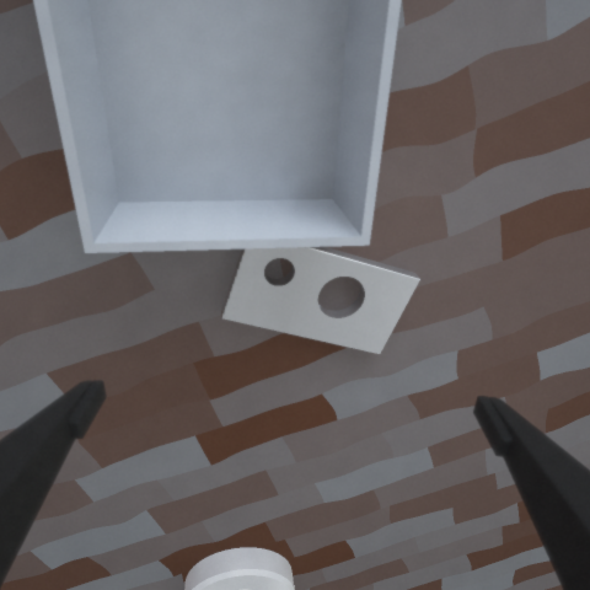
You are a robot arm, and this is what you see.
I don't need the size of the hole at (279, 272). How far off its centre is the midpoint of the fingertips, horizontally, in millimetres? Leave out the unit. 32
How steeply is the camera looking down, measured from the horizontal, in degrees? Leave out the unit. 60
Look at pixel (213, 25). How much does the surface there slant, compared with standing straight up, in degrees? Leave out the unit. 90
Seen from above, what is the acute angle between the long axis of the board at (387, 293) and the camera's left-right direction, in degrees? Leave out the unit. 20
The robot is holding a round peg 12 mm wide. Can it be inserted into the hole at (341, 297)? yes
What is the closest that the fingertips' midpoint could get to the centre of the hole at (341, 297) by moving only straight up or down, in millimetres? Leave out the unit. 66
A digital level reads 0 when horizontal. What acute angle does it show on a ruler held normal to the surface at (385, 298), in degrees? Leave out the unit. 90
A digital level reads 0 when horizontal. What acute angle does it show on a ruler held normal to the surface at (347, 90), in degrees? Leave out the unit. 1
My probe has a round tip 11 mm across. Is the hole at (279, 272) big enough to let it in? yes
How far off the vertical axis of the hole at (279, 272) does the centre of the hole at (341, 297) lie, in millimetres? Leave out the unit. 38
